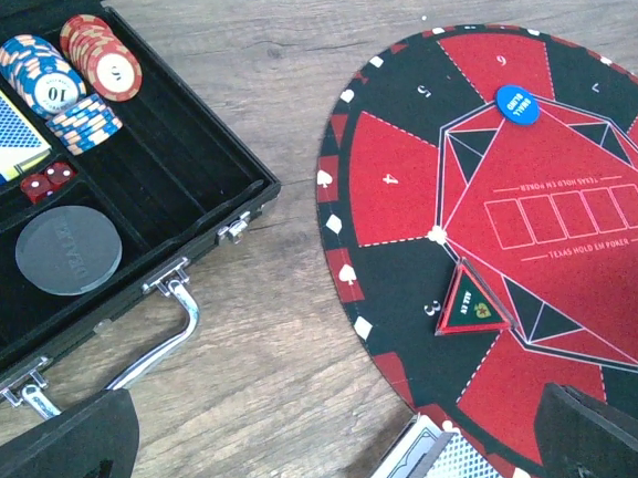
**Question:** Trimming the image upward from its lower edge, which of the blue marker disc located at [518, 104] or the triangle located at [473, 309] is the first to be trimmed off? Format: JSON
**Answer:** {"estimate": "the triangle"}

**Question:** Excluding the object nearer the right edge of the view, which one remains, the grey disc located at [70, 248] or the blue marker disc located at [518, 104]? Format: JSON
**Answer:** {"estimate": "the grey disc"}

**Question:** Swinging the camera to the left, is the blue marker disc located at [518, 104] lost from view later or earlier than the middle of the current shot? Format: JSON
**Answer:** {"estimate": "earlier"}

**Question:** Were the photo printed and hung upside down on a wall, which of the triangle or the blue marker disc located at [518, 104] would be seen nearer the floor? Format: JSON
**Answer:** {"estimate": "the blue marker disc"}

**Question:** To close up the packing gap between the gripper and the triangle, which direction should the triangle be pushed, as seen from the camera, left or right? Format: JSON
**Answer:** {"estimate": "left"}

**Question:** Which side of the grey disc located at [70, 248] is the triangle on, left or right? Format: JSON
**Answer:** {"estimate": "right"}

